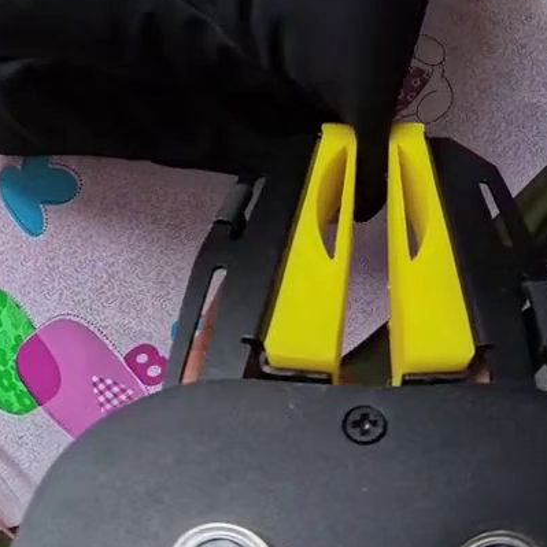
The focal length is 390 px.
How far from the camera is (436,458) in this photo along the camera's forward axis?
52 millimetres

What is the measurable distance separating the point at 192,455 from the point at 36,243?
34.8 centimetres

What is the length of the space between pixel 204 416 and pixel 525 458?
0.158ft

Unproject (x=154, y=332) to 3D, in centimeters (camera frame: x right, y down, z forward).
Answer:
(-10.3, 5.5, 34.2)

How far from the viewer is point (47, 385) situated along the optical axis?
378 mm

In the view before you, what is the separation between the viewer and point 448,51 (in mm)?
253

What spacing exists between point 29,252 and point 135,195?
5.09 inches

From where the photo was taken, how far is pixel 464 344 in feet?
0.225

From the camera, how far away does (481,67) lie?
0.254m

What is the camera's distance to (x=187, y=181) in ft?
0.997

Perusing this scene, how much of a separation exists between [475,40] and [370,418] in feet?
1.050

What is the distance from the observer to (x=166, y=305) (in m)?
0.334

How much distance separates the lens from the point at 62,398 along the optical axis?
37.9 cm

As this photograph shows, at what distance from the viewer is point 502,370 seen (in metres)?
0.064

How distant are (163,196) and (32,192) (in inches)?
5.28

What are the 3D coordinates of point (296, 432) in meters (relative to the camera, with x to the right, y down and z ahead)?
(0.003, 0.024, 0.058)

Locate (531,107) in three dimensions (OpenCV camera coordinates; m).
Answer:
(0.221, -0.130, 0.259)
